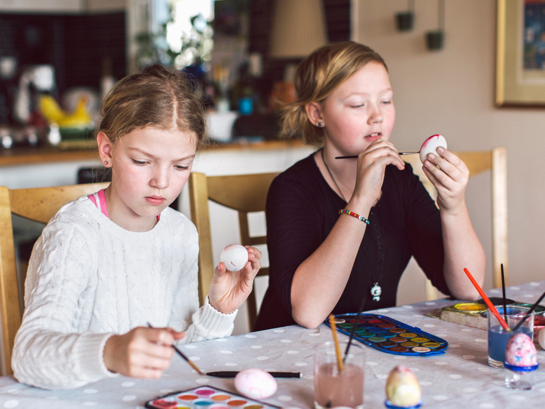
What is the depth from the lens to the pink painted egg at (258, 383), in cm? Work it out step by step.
Opposite edges: (234, 384), (277, 384)
Actual span across the view ≈ 5.7 cm
Apparent span = 277 - 234 = 43 px
Focal length ≈ 650 px
Distance from the camera = focal length × actual span / apparent span = 650 × 5.7 / 43 = 86.2 cm
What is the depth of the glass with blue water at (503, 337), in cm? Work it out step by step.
Opposite edges: (501, 307), (501, 368)
Actual span across the view ≈ 9.1 cm
Apparent span = 368 - 307 = 61 px
Distance from the camera = focal length × actual span / apparent span = 650 × 9.1 / 61 = 97.0 cm
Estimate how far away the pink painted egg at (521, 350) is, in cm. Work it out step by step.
Opposite edges: (521, 332), (521, 367)
Actual span across the view ≈ 4.6 cm
Apparent span = 367 - 332 = 35 px
Distance from the camera = focal length × actual span / apparent span = 650 × 4.6 / 35 = 85.4 cm
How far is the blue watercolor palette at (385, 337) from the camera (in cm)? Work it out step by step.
Opposite edges: (335, 315), (443, 354)
Actual span across the view ≈ 19.6 cm
Apparent span = √((443 - 335)² + (354 - 315)²) = 115 px
Distance from the camera = focal length × actual span / apparent span = 650 × 19.6 / 115 = 110.8 cm
